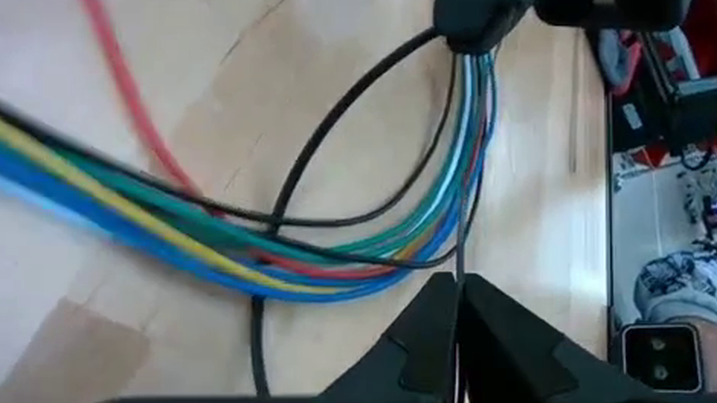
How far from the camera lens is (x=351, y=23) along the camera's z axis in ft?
0.607

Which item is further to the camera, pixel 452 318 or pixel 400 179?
pixel 400 179

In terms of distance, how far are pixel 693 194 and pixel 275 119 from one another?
5.264 meters

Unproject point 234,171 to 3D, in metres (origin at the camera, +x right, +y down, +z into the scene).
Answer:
(-0.032, -0.008, 0.134)

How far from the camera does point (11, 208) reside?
9.8 centimetres

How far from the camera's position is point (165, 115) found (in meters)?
0.124

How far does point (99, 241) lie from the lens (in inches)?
4.23

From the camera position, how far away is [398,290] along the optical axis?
17.2 centimetres

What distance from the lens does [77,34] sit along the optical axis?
11.3 cm

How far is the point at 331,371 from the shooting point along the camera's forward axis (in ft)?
0.469

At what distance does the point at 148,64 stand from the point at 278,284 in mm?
63

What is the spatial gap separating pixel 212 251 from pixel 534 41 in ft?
0.943

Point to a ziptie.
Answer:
[461,225]

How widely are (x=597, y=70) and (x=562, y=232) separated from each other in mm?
236

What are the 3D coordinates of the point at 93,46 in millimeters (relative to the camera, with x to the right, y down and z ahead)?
(-58, -34, 115)

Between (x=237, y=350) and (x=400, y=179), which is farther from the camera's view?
(x=400, y=179)

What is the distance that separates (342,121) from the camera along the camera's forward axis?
0.556 feet

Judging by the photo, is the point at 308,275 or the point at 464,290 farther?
the point at 308,275
